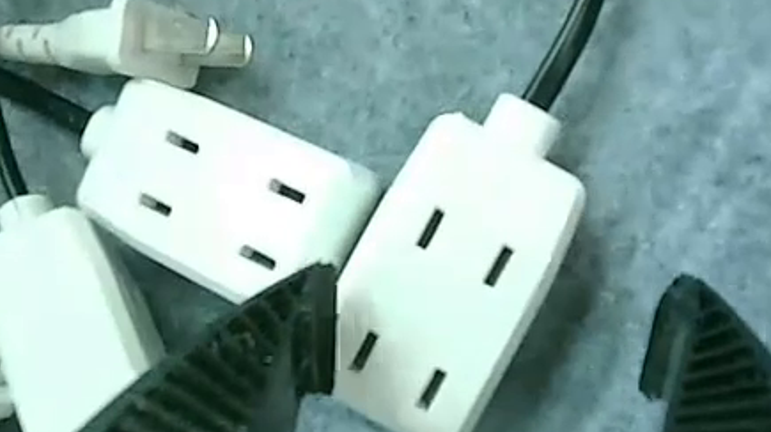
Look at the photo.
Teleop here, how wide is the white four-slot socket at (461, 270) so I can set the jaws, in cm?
3.4 centimeters
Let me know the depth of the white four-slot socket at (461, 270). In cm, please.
14.2 centimeters
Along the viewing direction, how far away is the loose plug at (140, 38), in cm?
16.2 centimeters
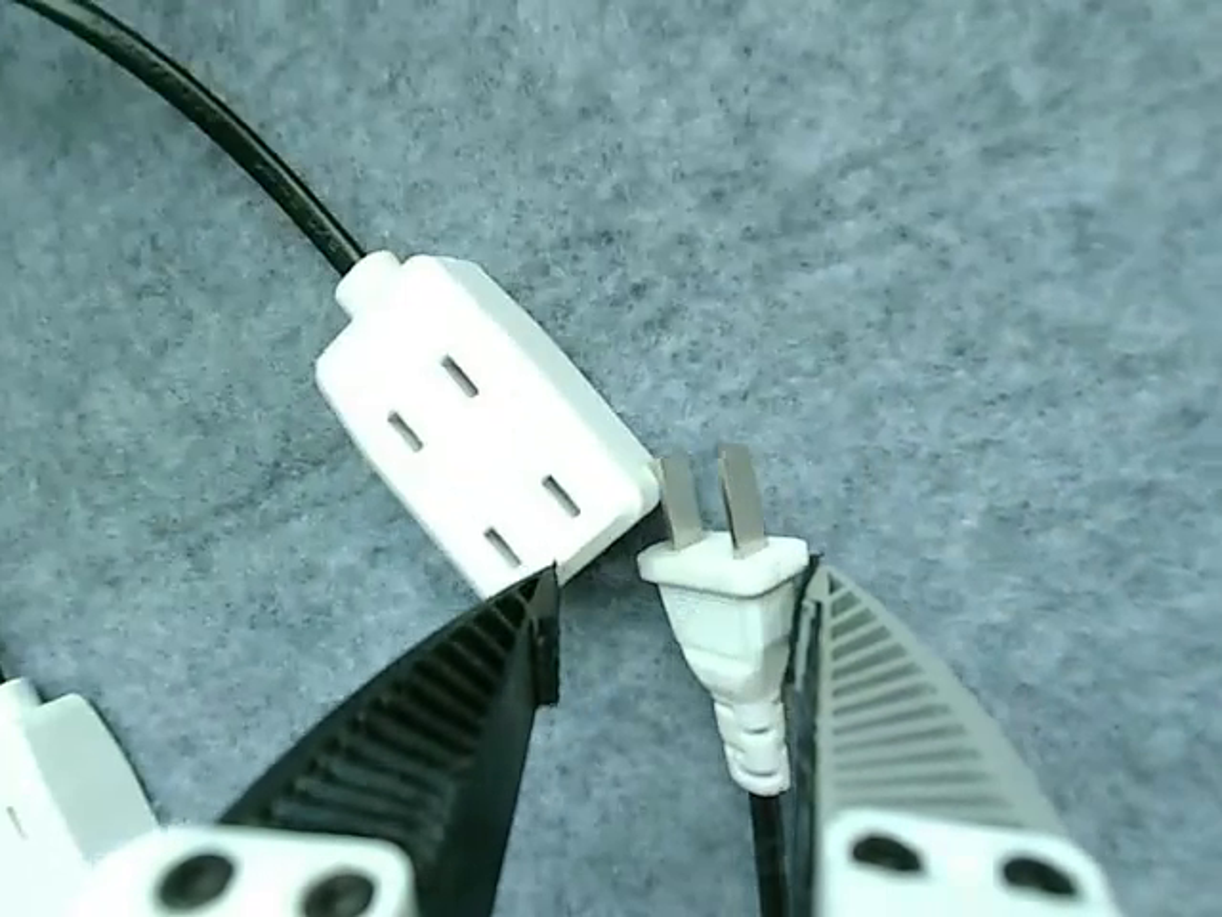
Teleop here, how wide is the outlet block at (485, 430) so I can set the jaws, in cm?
3.3 centimeters
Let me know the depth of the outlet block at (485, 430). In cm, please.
12.5 centimeters
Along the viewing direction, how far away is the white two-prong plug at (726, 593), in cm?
11.7 centimeters
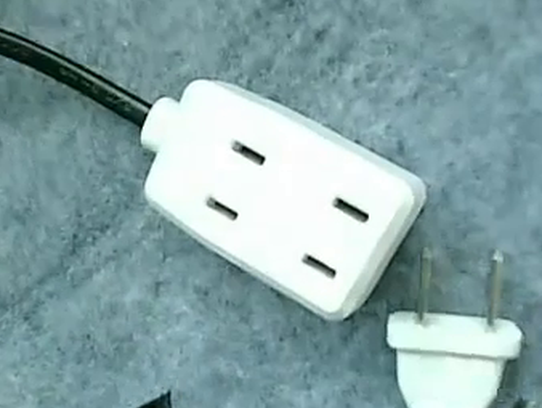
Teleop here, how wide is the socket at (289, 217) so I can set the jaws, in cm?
3.1 centimeters
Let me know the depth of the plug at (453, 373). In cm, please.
14.3 centimeters
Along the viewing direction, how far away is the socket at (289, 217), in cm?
13.7 centimeters
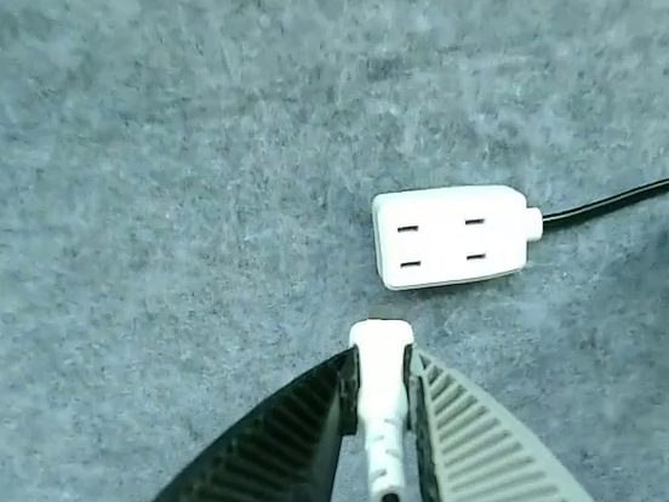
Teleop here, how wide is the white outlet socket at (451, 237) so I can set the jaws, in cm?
3.3 centimeters
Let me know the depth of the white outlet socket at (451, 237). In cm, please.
18.1 centimeters
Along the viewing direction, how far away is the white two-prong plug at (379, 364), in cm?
13.6 centimeters
